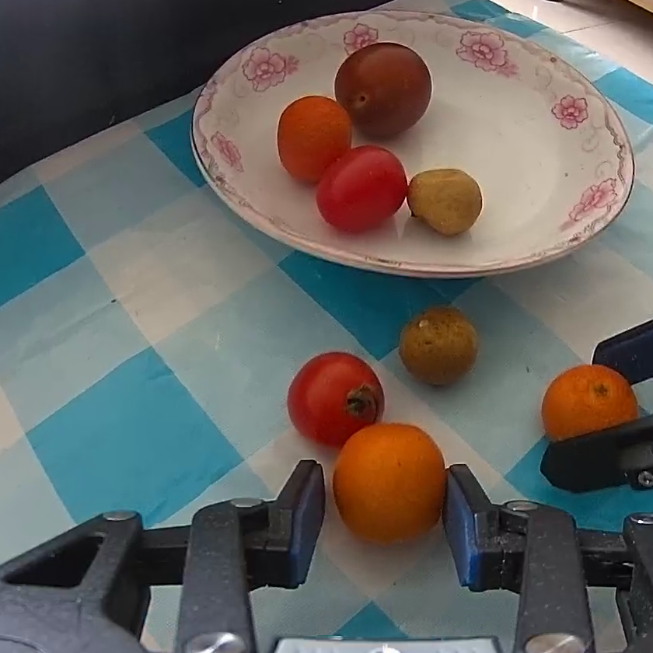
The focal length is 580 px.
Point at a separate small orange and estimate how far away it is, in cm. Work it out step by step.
Location: (389, 483)
Opposite edges: (385, 545), (391, 422)
Span in pixels = sqrt((391 - 385)^2 + (545 - 422)^2) = 123 px
True span: about 3.1 cm
Distance = focal length * true span / span in pixels = 580 * 3.1 / 123 = 14.6 cm
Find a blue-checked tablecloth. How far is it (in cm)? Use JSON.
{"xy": [13, 346], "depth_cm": 18.3}
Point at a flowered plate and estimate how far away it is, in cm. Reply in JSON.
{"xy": [533, 60], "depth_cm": 25.8}
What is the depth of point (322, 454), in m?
0.17
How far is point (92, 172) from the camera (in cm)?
23.5
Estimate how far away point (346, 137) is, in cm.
21.1
